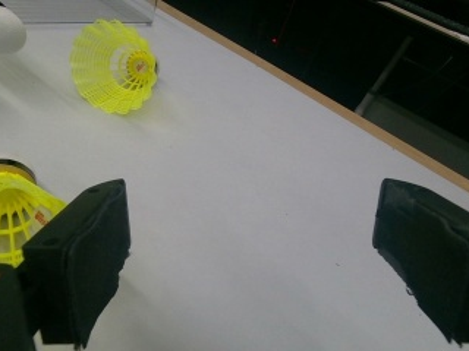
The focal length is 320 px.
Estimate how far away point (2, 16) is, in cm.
18.7
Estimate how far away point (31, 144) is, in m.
0.194
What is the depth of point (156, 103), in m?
0.275
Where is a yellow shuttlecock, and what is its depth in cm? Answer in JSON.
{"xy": [113, 62], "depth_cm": 26.5}
